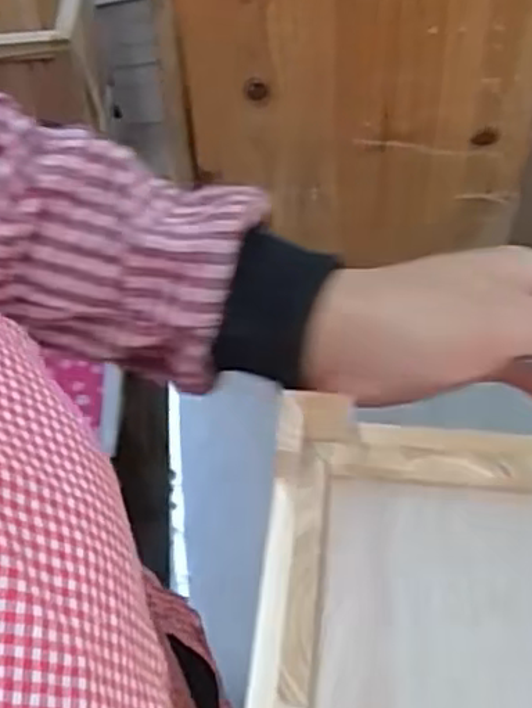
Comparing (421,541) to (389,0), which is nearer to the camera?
(421,541)

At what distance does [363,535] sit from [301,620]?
0.041 meters

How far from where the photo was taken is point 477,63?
1.998 ft

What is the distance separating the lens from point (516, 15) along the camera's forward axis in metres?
0.581

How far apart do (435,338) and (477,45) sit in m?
0.389

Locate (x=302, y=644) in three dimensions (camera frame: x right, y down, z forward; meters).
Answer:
(0.012, 0.095, 0.278)

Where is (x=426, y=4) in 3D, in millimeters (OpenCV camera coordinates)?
(115, -251, 565)

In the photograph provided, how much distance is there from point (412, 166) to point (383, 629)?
1.575 ft

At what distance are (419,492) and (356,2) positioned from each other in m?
0.388

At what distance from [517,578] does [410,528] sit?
4.1cm

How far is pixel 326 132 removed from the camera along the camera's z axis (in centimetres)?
66.0

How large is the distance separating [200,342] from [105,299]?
0.144 ft

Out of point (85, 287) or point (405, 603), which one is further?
point (85, 287)

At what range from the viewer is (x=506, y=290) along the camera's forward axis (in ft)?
0.997

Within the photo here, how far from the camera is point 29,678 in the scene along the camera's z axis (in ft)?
0.540

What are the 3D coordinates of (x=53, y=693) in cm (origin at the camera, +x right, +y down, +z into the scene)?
(-4.3, 6.8, 16.9)

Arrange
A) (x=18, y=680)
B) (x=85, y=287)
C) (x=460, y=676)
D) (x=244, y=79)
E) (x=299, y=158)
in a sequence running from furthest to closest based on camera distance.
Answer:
1. (x=299, y=158)
2. (x=244, y=79)
3. (x=85, y=287)
4. (x=460, y=676)
5. (x=18, y=680)

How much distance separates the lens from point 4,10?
3.811ft

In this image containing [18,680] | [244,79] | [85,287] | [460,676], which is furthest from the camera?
[244,79]

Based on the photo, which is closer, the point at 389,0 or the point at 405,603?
the point at 405,603

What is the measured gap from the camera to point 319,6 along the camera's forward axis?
563 mm

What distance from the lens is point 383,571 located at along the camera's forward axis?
301 millimetres

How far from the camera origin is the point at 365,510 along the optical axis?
313 mm
